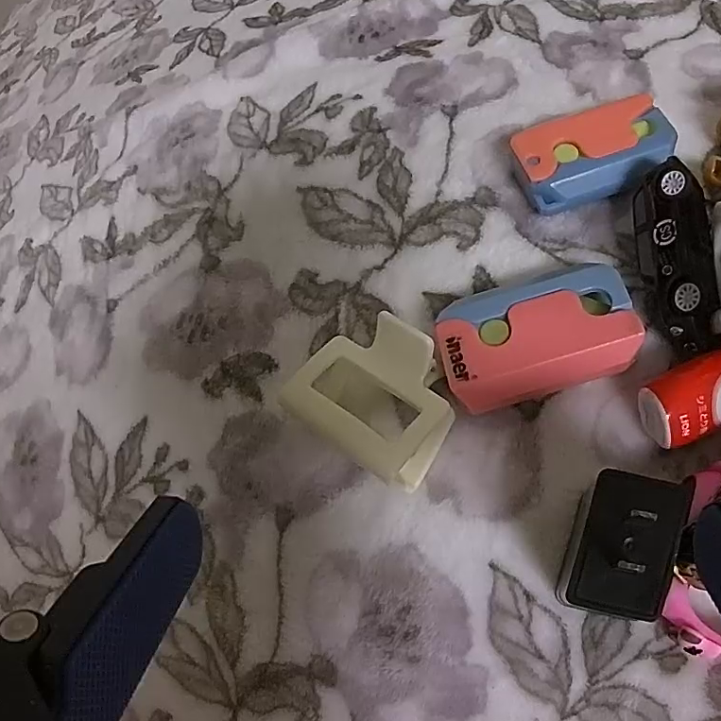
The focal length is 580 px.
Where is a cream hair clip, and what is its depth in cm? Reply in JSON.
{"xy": [367, 405], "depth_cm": 20.1}
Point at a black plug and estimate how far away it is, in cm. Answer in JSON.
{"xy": [628, 542], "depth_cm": 13.4}
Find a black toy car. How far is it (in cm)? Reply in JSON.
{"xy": [676, 252], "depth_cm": 18.8}
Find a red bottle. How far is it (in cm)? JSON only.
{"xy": [717, 395], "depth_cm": 17.3}
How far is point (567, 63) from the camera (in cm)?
26.8
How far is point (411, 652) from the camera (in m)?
0.176
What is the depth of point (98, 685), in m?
0.063
